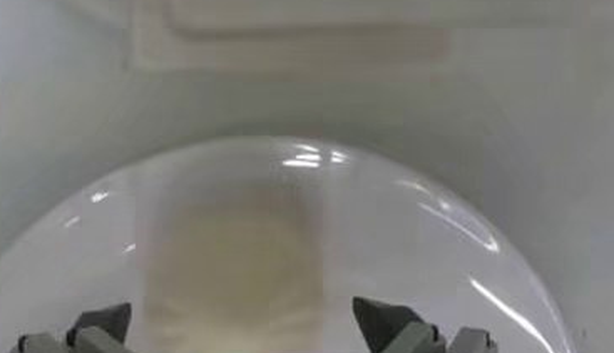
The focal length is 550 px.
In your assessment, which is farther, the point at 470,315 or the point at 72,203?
the point at 470,315

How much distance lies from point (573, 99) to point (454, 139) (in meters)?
0.066

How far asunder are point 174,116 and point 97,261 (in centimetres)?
7.7

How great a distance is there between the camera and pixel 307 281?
26.3 centimetres

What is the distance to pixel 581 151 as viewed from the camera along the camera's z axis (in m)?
0.304

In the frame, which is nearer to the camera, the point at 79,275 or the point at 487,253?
the point at 79,275

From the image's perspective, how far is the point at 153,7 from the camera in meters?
0.255

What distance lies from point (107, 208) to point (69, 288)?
4.0 centimetres

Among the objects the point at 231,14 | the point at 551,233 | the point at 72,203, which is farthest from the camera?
the point at 551,233

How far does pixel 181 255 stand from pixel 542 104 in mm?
196

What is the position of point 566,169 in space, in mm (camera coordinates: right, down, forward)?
(129, -3, 302)

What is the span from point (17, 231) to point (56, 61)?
82 mm

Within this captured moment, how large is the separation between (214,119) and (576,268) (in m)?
0.198

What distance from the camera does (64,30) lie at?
0.807 ft

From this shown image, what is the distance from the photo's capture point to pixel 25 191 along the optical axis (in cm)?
24.0

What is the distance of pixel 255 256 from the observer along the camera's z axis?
25.4cm

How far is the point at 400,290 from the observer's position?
0.897ft

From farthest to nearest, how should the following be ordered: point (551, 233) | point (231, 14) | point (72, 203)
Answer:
point (551, 233)
point (231, 14)
point (72, 203)

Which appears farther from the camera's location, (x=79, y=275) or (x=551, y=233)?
(x=551, y=233)

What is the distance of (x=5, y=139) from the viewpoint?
9.39 inches

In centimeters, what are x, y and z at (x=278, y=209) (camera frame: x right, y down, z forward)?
(-1.4, 1.5, 25.4)

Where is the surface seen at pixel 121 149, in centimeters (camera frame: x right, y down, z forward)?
(-8.8, -1.3, 25.1)

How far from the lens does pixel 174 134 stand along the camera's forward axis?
0.257 m
